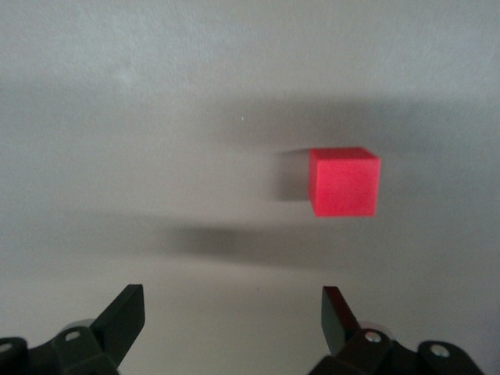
Horizontal and vertical move so the jaws point at the red cube at pixel <344, 175>?
=> right by 56 millimetres; up by 71 millimetres
